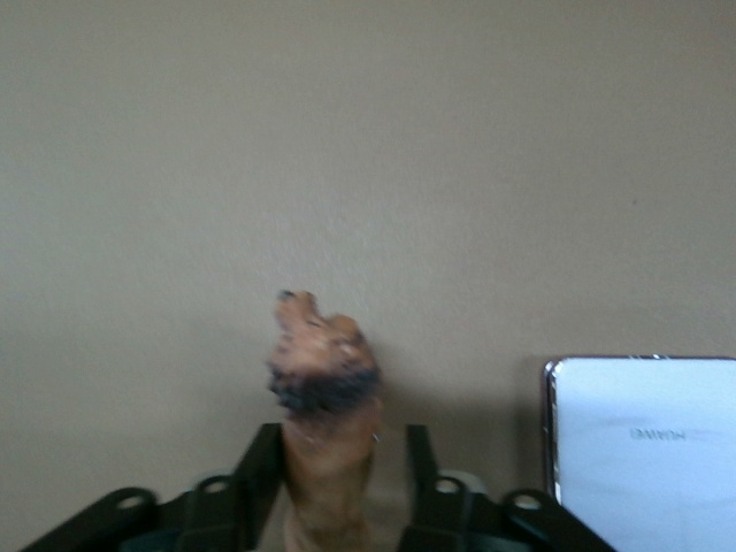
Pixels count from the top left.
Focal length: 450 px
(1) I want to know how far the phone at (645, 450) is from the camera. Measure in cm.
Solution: The depth is 16.6 cm.
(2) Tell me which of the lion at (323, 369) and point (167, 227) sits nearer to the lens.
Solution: The lion at (323, 369).
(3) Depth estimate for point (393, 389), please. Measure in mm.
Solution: Around 186 mm.
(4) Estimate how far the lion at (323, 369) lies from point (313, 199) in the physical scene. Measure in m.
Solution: Straight line: 0.100 m.
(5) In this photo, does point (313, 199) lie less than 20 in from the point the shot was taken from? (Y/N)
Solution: Y
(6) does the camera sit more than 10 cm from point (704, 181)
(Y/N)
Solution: Y
